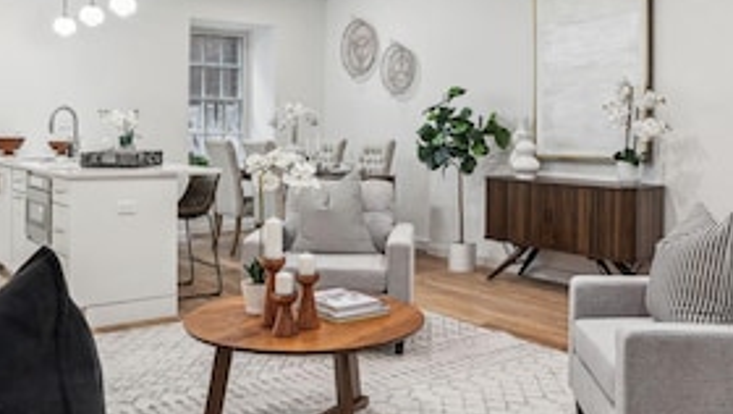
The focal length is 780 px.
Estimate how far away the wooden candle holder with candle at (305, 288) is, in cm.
284.6
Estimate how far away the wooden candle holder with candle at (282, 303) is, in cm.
273.2
